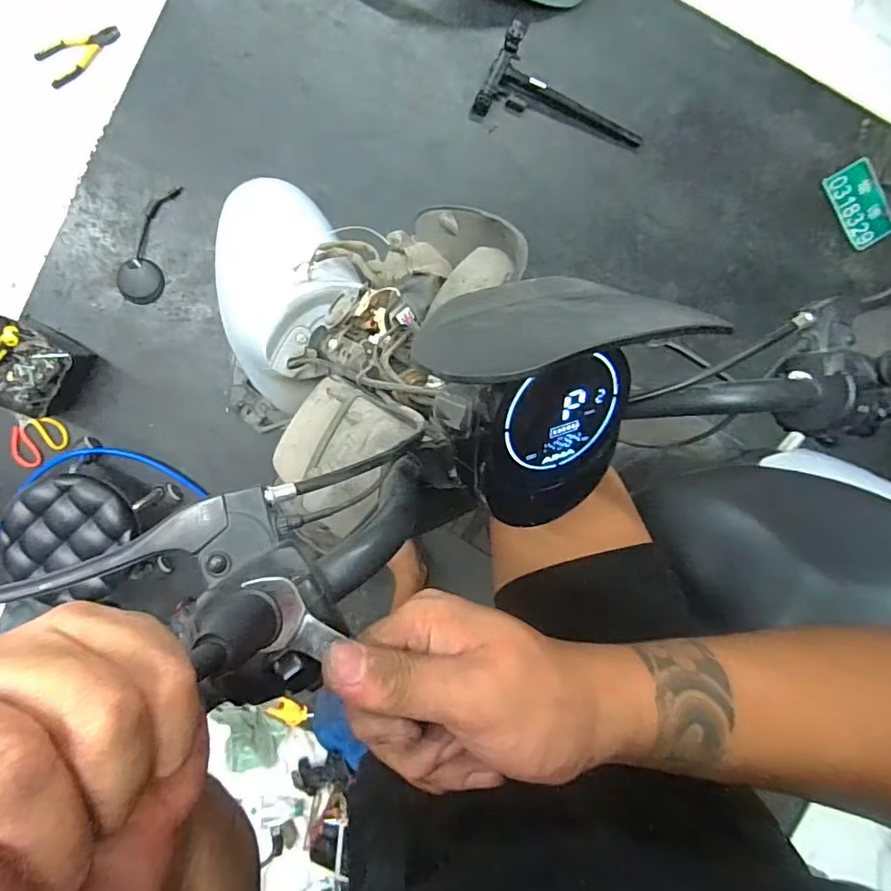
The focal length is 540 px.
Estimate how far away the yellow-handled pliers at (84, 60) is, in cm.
123.2
